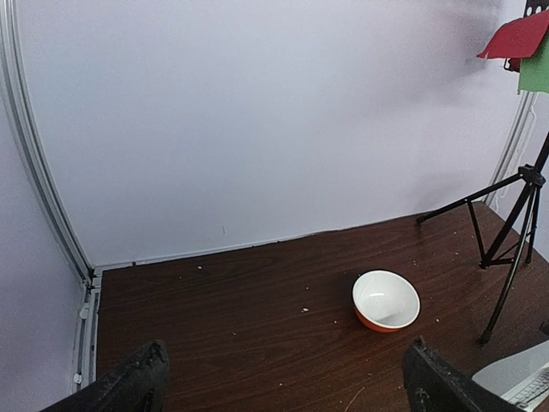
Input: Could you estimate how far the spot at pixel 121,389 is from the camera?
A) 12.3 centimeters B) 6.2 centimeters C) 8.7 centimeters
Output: B) 6.2 centimeters
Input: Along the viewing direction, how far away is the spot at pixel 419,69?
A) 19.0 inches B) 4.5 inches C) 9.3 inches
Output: A) 19.0 inches
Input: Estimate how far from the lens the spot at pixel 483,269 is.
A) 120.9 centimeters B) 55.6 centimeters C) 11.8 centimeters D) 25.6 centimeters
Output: B) 55.6 centimeters
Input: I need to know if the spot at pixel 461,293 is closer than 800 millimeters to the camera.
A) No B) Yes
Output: B) Yes
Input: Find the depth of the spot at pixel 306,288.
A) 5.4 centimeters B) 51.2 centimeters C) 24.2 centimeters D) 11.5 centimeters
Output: B) 51.2 centimeters
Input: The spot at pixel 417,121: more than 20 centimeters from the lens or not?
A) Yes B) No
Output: A) Yes
